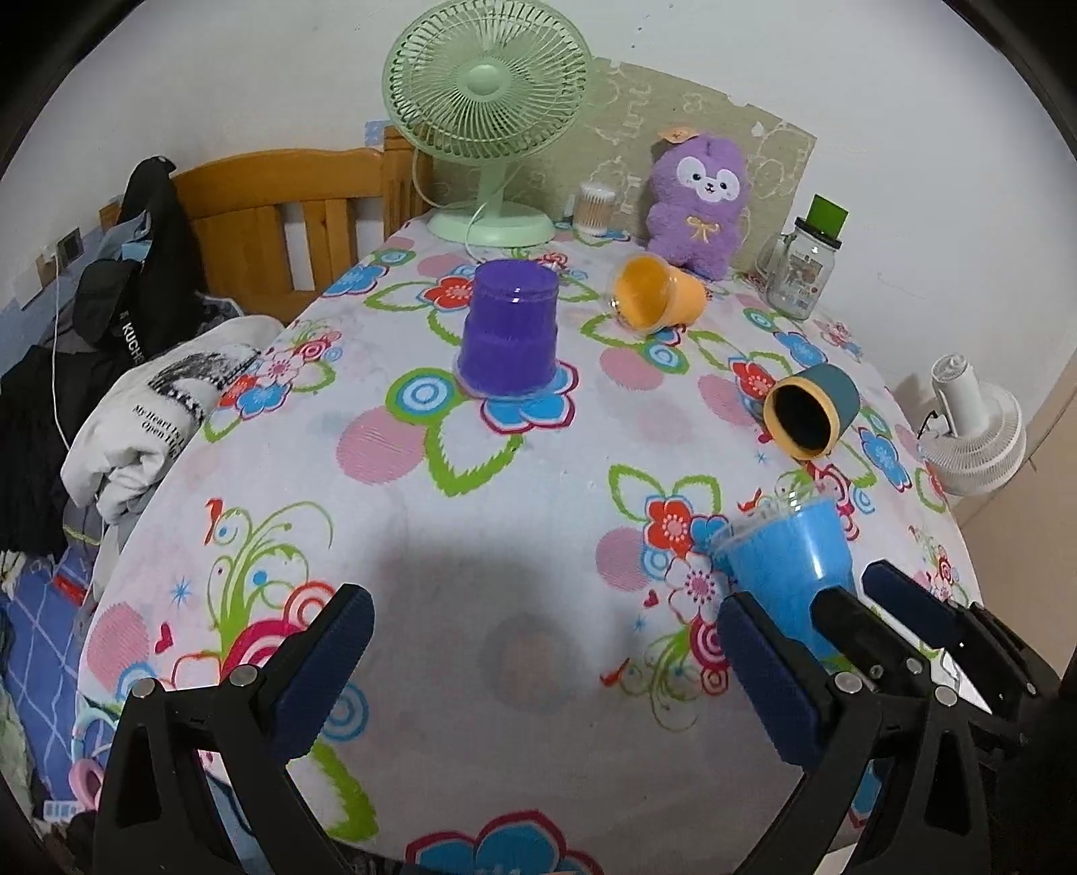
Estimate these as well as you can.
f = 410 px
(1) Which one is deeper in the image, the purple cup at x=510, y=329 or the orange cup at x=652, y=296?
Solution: orange cup
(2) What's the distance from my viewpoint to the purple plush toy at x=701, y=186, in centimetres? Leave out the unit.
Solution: 42.7
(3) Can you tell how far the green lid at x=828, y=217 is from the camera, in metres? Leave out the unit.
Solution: 0.370
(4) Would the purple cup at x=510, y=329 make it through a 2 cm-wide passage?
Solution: No.
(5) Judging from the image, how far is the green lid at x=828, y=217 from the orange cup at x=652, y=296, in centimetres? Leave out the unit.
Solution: 32.1
